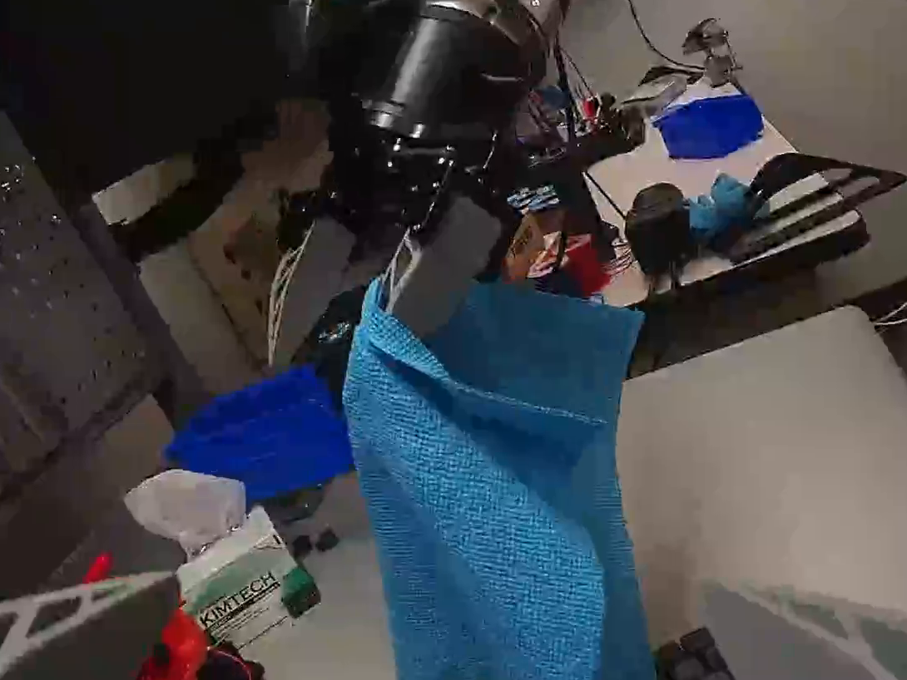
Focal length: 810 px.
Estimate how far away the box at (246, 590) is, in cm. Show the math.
Actual size ≈ 8.9 cm
Opposite edges: (213, 543), (272, 627)
Size in pixels = √((272 - 213)² + (627 - 543)²) = 103 px
Depth = focal length · actual size / size in pixels = 810 · 8.9 / 103 = 70.0 cm
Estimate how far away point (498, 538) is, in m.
0.309
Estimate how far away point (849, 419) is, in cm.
57.7
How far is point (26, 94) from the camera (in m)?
0.563
